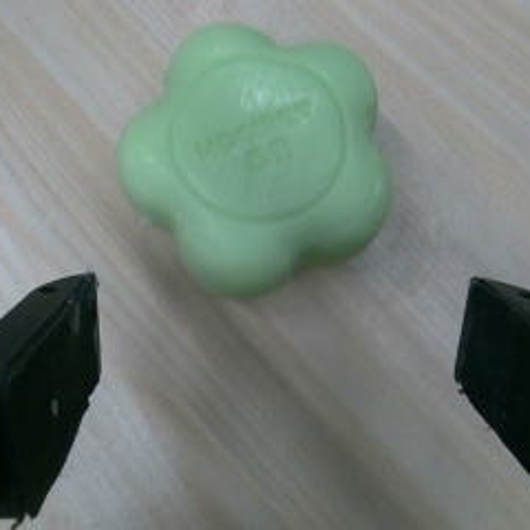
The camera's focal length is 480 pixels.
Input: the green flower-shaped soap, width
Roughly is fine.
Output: 2 inches
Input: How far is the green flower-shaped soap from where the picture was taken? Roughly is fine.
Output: 4 inches
